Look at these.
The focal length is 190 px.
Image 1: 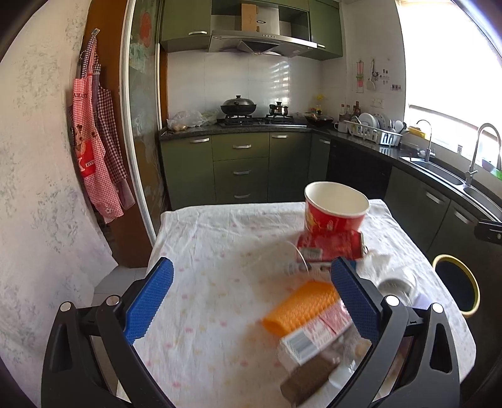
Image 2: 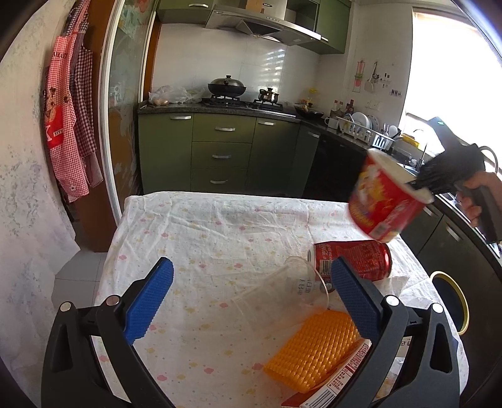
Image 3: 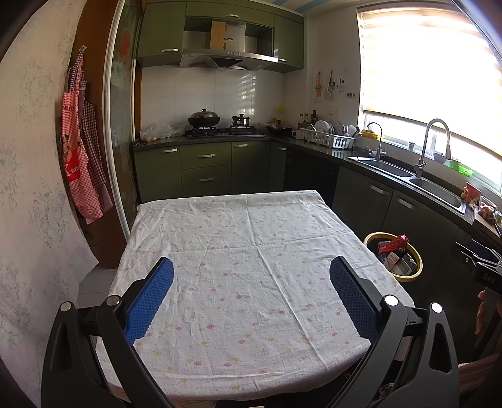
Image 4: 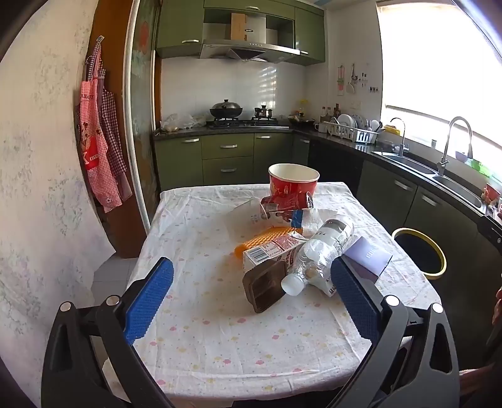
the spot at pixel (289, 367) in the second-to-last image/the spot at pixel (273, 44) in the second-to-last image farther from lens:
The spot at pixel (273, 44) in the second-to-last image.
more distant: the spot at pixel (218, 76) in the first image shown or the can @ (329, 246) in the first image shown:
The spot at pixel (218, 76) in the first image shown.
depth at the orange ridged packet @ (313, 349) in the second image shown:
14.3 cm.
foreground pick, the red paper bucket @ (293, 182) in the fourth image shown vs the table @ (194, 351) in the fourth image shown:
The table.
